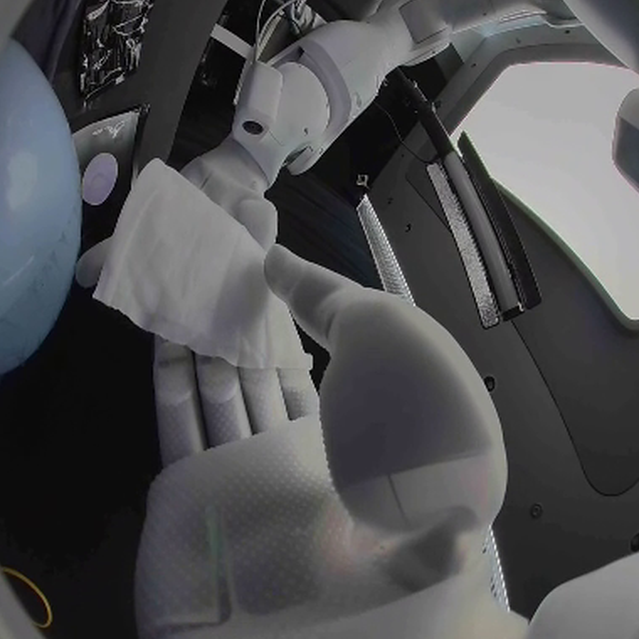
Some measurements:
the spot at column 318, row 172 depth - 2566 mm
the spot at column 501, row 286/the spot at column 412, row 197 farther from lens - the spot at column 412, row 197
d(the spot at column 318, row 172, the spot at column 456, row 168) - 2460 mm
depth difference (the spot at column 463, row 101 farther than the spot at column 456, row 168) - 1119 mm
spatial distance the spot at column 503, row 399 to the spot at column 446, row 190 - 1076 mm
the spot at column 446, row 190 or the spot at column 503, row 399 in front - the spot at column 446, row 190
dist the spot at column 412, row 197 to the spot at column 501, row 286 - 1914 mm
